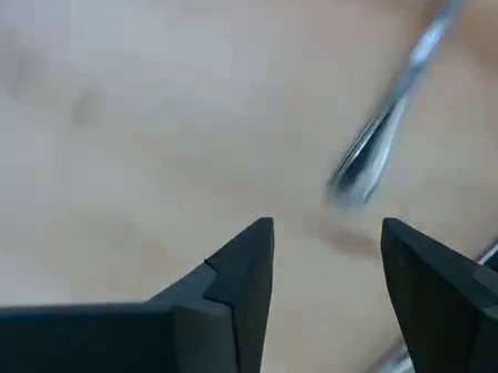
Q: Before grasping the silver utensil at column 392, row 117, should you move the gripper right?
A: yes
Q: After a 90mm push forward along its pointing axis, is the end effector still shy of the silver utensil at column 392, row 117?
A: no
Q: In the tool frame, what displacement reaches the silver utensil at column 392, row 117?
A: right: 29mm; up: 23mm; forward: 60mm
